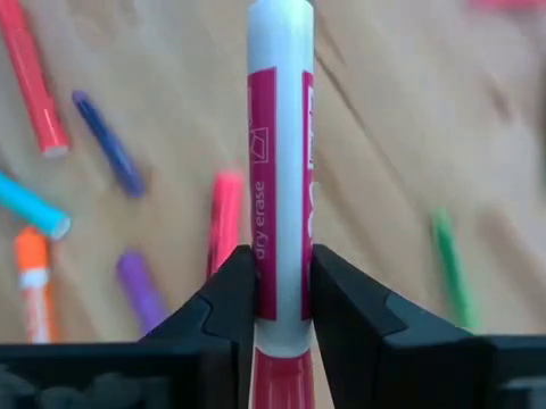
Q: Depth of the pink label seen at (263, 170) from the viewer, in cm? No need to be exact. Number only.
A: 9
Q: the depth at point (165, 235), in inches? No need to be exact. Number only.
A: 10
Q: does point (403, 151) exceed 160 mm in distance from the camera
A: Yep
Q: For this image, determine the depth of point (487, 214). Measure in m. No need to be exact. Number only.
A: 0.24
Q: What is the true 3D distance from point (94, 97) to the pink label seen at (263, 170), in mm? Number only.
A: 215
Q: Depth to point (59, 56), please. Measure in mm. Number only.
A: 256
